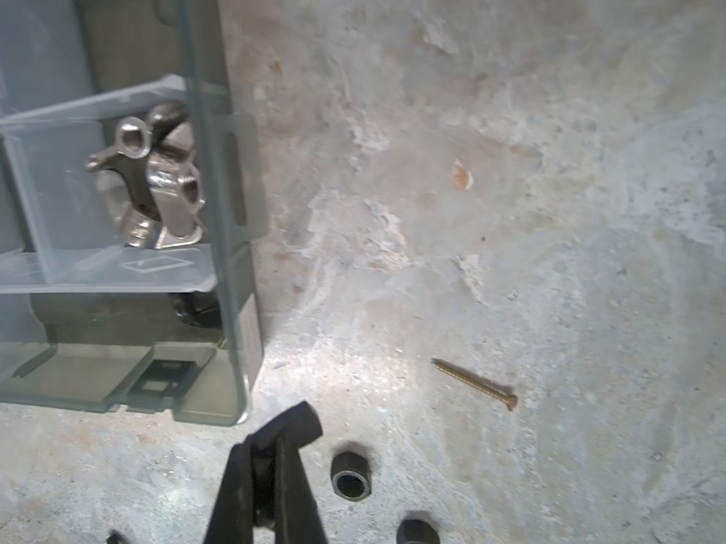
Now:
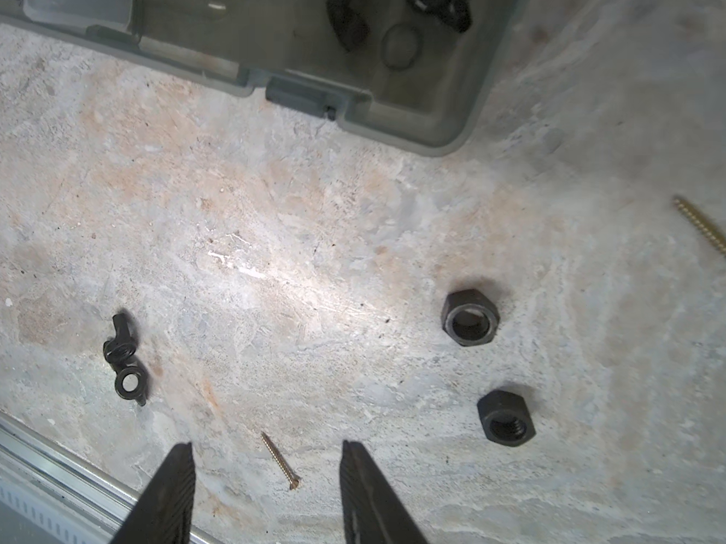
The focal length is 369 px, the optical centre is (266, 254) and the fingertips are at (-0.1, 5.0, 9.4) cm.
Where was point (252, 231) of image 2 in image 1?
[181, 449]
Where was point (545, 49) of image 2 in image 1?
[305, 295]
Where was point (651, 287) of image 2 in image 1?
[457, 419]
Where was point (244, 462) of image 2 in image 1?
out of view
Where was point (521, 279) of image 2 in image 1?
[373, 436]
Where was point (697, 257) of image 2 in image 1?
[471, 394]
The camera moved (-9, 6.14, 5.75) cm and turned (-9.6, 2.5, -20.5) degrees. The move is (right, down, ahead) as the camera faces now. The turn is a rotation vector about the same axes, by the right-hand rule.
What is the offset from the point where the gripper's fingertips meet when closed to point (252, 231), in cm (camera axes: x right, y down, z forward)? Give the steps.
Match in image 1: (181, 449)
Lens distortion: small
Without the rotation = (181, 449) rotated by (9.6, -2.5, 20.5) degrees = (120, 337)
Parallax in x = 120 - 252 = -132 px
Pixels from centre = 120 - 266 = -146 px
Depth = (focal length * move right - pixels from centre * move ahead) / parallax = (369 * (-9) - (-146) * 5.75) / (-132) = (-3321 - (-839.5)) / (-132) = -2481.5 / (-132) = 18.8 cm
Right of the camera = (x - centre x) * depth / focal length = (252 - 266) * 18.8 / 369 = -0.7 cm
Down from the camera = (y - centre y) * depth / focal length = (231 - 254) * 18.8 / 369 = -1.2 cm
From the fingertips = (right, down, depth) - fingertips = (-0.7, -1.2, 18.8) - (-0.1, 5.0, 9.4) = (-0.6, -6.2, 9.4) cm
Is that point where the fingertips would close? no
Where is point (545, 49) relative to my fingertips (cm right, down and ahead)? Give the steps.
Match in image 1: (305, 295)
Lens distortion: small
Without the rotation = (305, 295) rotated by (9.6, -2.5, 20.5) degrees = (283, 242)
Parallax in x = 283 - 545 = -262 px
Pixels from centre = 283 - 266 = 17 px
Depth = (focal length * move right - pixels from centre * move ahead) / parallax = (369 * (-9) - 17 * 5.75) / (-262) = (-3321 - 97.75) / (-262) = -3418.75 / (-262) = 13.0 cm
Right of the camera ≈ 9.8 cm
Down from the camera ≈ -6.8 cm
From the fingertips = (right, down, depth) - fingertips = (9.8, -6.8, 13.0) - (-0.1, 5.0, 9.4) = (9.9, -11.8, 3.6) cm
Is that point where the fingertips would close? no
